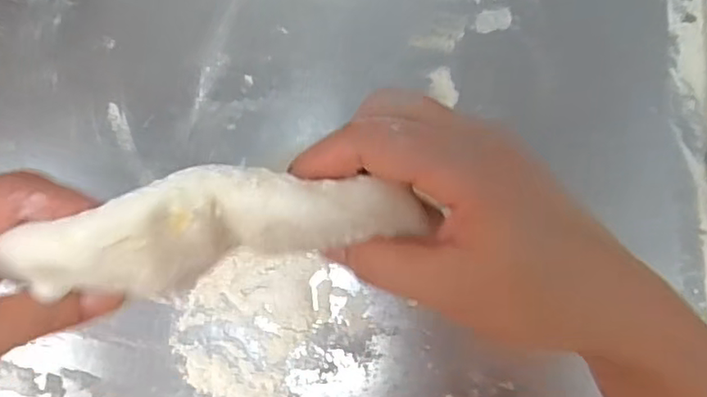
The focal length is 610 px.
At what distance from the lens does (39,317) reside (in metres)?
0.213

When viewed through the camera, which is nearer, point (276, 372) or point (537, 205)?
point (537, 205)

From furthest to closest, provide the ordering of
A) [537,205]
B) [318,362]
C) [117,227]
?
1. [318,362]
2. [537,205]
3. [117,227]

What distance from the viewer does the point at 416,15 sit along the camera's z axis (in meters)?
0.517

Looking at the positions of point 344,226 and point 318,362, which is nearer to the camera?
point 344,226

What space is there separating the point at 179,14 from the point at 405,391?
1.221 ft

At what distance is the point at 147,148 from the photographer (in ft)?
1.690

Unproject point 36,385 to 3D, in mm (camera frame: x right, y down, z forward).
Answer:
(-276, 163, 499)

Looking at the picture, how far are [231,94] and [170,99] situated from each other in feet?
0.176

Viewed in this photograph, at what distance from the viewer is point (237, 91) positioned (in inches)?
20.20

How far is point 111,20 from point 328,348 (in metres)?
0.336

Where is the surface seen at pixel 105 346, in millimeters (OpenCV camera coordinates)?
(-217, 129, 506)

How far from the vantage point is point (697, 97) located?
0.506m

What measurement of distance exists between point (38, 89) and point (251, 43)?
0.190 meters

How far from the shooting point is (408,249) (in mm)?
225

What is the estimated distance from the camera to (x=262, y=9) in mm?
517

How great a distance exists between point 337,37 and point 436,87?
0.301 ft

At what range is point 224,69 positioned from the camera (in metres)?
0.515

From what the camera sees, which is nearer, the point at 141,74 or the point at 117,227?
the point at 117,227

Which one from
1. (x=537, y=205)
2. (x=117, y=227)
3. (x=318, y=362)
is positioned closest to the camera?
(x=117, y=227)

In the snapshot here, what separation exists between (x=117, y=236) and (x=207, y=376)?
33.7cm

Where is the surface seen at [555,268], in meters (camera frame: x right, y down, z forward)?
(0.071, 0.026, 0.219)

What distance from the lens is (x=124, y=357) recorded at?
1.657ft
